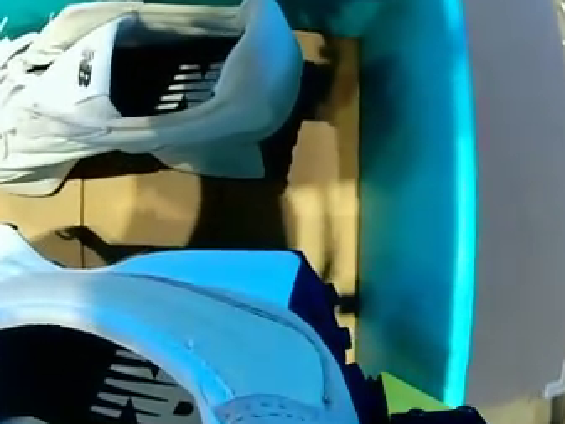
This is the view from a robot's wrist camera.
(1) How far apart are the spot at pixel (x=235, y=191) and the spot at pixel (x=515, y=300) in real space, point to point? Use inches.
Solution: Best guess: 10.1 inches.
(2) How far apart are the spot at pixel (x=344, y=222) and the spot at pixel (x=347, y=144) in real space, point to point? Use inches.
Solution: Best guess: 2.2 inches.
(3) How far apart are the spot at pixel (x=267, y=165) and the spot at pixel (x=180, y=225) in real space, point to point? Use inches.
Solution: Best guess: 3.0 inches.
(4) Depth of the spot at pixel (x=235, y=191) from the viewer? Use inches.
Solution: Its depth is about 9.8 inches.
